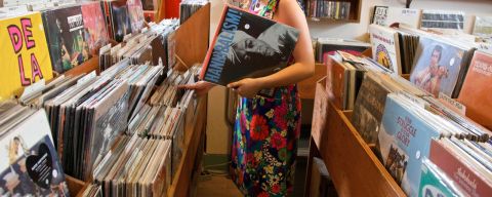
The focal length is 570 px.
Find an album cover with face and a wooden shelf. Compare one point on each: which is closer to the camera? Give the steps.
Album cover with face: at (247, 47), depth ≈ 203.8 cm
Wooden shelf: at (332, 21), depth ≈ 359.6 cm
Compare the depths: 203.8 < 359.6
Closer to the camera: album cover with face
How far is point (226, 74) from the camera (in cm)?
207.6
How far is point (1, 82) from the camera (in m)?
1.557
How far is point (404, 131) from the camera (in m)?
1.758
